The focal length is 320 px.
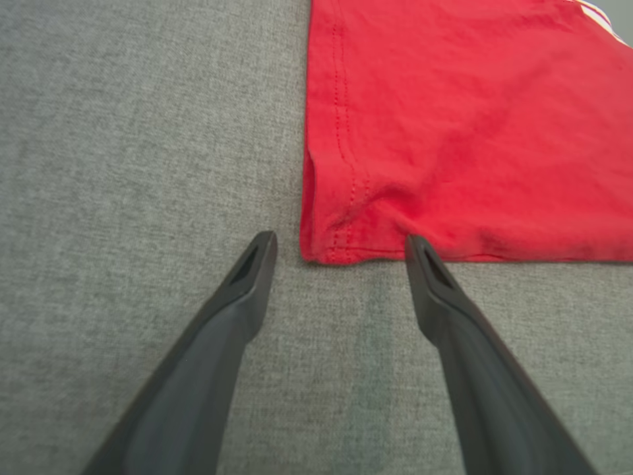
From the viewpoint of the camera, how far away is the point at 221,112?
0.383 feet

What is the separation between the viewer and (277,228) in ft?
0.353

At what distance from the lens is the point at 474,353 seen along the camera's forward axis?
66 millimetres

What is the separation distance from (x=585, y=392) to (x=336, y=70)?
0.168 m

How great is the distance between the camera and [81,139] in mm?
99

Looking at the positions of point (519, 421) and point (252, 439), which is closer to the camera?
point (519, 421)

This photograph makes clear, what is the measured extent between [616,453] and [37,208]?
226mm

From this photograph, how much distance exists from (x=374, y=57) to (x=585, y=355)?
0.528 ft

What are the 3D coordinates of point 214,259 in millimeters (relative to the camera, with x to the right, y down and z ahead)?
(-31, 7, 99)

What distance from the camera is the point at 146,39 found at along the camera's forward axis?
120 millimetres

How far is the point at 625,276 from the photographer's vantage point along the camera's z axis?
5.73 inches

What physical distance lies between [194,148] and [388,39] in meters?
0.117

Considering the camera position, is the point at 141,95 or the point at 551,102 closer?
the point at 141,95

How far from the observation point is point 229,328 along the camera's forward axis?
0.077m

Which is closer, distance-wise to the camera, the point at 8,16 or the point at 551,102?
the point at 8,16

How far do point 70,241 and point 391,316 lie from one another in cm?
9.9

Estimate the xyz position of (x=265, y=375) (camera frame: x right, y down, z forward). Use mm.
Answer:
(-15, 40, 95)

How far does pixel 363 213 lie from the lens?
0.112 meters

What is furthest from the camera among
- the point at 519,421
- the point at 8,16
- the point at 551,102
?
the point at 551,102

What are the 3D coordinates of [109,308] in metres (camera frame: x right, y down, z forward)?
(-0.056, 0.019, 0.088)

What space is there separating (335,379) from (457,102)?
135 millimetres

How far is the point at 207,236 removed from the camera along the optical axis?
101mm

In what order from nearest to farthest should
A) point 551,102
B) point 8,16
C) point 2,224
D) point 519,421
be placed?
point 519,421
point 2,224
point 8,16
point 551,102
